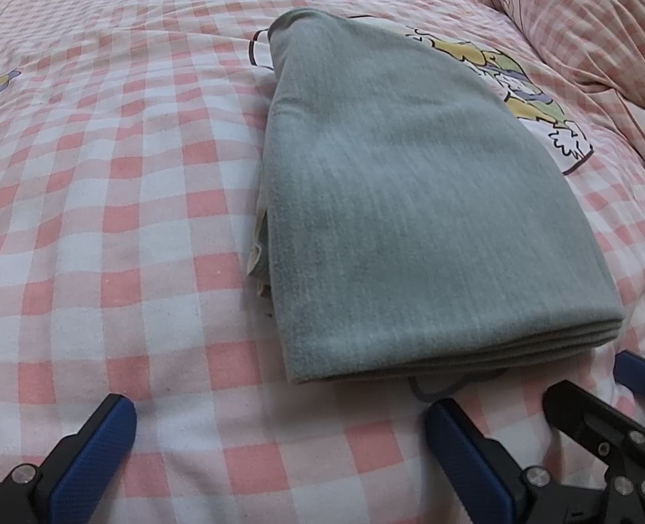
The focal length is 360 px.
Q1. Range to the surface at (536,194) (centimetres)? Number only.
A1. 13.0

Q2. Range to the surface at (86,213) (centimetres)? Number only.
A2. 12.6

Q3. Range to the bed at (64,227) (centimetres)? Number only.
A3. 12.1

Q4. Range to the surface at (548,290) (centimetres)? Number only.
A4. 9.9

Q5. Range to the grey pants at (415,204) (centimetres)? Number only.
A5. 10.8

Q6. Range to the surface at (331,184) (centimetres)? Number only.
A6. 10.5

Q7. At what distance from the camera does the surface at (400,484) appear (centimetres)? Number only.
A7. 8.9

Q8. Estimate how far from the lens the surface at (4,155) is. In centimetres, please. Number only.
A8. 14.9

